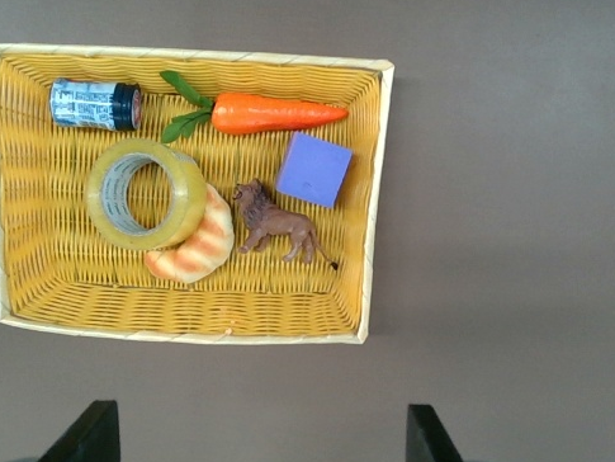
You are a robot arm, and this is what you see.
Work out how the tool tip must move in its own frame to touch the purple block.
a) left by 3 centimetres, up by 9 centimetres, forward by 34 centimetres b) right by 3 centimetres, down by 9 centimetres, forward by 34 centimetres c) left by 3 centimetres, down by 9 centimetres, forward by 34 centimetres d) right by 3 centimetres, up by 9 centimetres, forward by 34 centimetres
d) right by 3 centimetres, up by 9 centimetres, forward by 34 centimetres

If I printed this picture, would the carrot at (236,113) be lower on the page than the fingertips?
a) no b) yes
a) no

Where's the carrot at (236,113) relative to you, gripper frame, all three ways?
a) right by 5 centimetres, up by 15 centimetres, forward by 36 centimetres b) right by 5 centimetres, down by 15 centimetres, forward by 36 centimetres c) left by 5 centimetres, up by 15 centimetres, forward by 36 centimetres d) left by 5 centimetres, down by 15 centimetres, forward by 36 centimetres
c) left by 5 centimetres, up by 15 centimetres, forward by 36 centimetres

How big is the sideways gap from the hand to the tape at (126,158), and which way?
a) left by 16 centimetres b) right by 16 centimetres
a) left by 16 centimetres

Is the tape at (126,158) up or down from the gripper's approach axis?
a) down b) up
b) up

